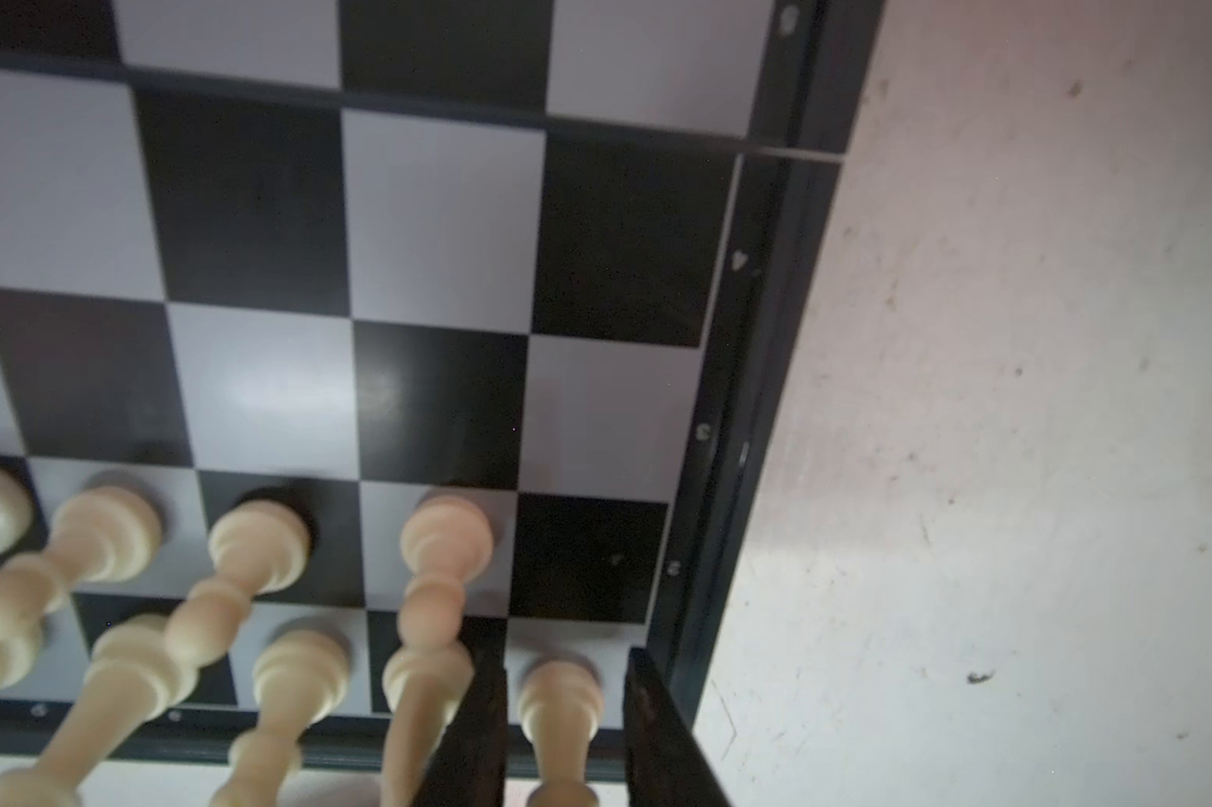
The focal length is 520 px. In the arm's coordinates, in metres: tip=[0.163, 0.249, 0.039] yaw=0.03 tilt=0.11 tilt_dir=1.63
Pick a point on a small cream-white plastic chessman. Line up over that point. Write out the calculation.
Small cream-white plastic chessman: at (106, 526)
Where the gripper would land: (555, 632)
Gap right in the image ≈ -0.073 m
Gap up in the image ≈ 0.030 m
Image right, in the arm's axes = (cos(yaw), sin(yaw)) = (cos(0.03), sin(0.03)) = (1.000, 0.030)
Image up, in the arm's axes = (-sin(yaw), cos(yaw)) = (-0.030, 1.000)
Move = gap right × image right + gap up × image up = -0.073 × (1.000, 0.030) + 0.030 × (-0.030, 1.000) = (-0.074, 0.028) m
Goal = tip + move = (0.163, 0.249) + (-0.074, 0.028) = (0.089, 0.277) m
Length of the move = √((-0.074)² + 0.028²) = 0.079 m
Lined up before the move (within 0.02 m)? 0.079 ≥ 0.02, so no
